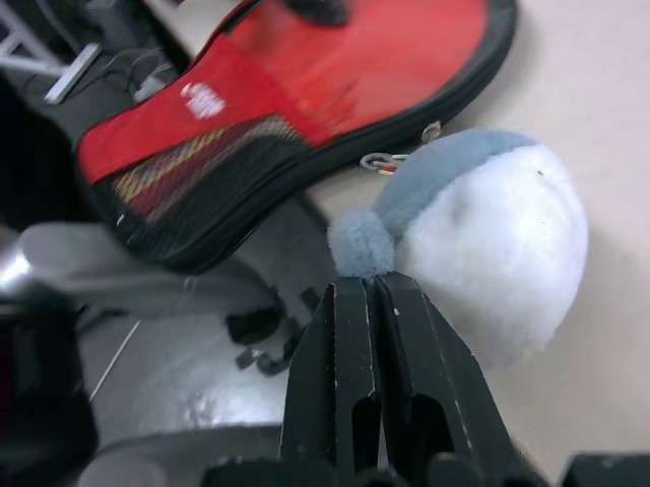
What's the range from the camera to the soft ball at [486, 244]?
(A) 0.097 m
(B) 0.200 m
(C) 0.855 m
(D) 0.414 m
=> A
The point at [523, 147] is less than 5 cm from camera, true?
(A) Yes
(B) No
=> B
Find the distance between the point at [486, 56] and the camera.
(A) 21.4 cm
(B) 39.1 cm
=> A
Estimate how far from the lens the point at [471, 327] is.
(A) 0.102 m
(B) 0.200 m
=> A
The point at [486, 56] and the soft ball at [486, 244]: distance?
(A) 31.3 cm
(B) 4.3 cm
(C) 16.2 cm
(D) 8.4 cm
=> C
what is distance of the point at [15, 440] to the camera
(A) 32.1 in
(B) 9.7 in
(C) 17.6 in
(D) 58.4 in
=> B
